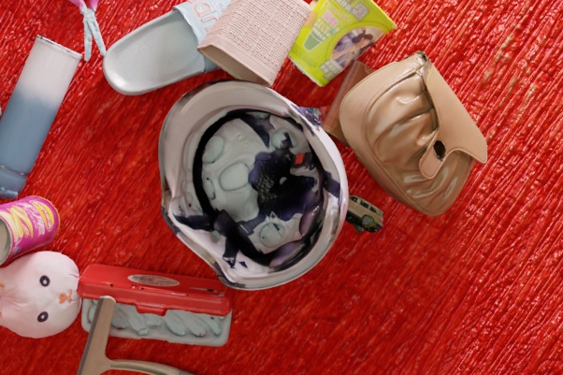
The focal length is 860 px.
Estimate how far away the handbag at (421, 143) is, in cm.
107.2
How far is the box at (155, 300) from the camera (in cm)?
113.1
